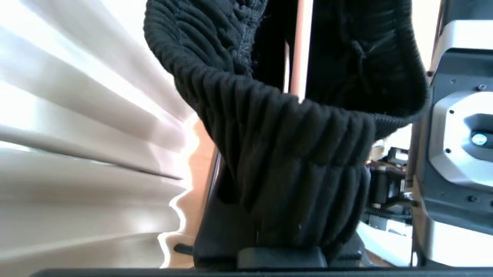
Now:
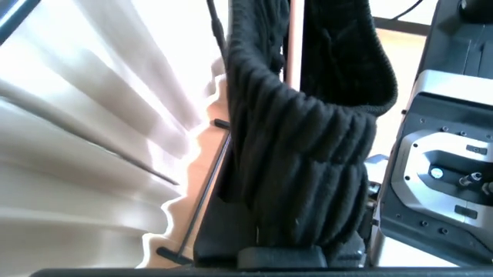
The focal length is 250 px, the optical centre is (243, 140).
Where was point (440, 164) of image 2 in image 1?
[482, 128]
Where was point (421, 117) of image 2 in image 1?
[452, 77]
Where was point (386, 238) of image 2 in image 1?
[434, 222]
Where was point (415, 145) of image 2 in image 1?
[451, 112]
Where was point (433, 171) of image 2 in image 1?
[474, 137]
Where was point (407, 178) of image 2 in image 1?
[448, 150]
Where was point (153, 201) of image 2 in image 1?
[159, 201]
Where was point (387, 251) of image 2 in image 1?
[439, 236]
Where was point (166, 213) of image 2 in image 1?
[176, 209]
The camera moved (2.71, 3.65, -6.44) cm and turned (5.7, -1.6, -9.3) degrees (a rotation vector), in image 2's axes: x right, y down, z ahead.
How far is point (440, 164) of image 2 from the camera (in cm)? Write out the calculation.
Match in image 1: (482, 128)
Lens distortion: small
Without the rotation = (482, 128) rotated by (-5.7, 1.6, 9.3) degrees = (494, 194)
Parallax in x = 494 - 440 = 54 px
Pixels from centre = 494 - 243 = 251 px
Depth = (focal length * move right - pixels from centre * move ahead) / parallax = (250 * 2.71 - 251 * (-6.44)) / 54 = (677.5 - (-1616.44)) / 54 = 2293.94 / 54 = 42.5 cm
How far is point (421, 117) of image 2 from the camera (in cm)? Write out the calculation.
Match in image 1: (452, 77)
Lens distortion: small
Without the rotation = (452, 77) rotated by (-5.7, 1.6, 9.3) degrees = (467, 137)
Parallax in x = 467 - 421 = 46 px
Pixels from centre = 467 - 243 = 224 px
Depth = (focal length * move right - pixels from centre * move ahead) / parallax = (250 * 2.71 - 224 * (-6.44)) / 46 = (677.5 - (-1442.56)) / 46 = 2120.06 / 46 = 46.1 cm
